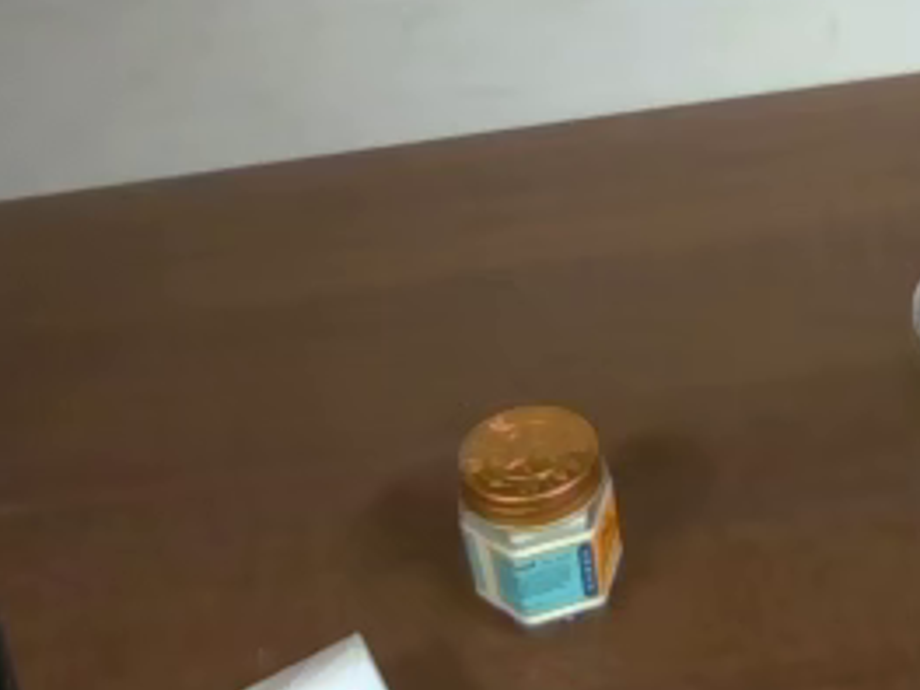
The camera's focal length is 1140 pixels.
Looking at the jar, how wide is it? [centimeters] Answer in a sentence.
My estimate is 4.3 centimetres.

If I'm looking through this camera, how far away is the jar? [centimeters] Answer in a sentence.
I'd estimate 30.7 centimetres.

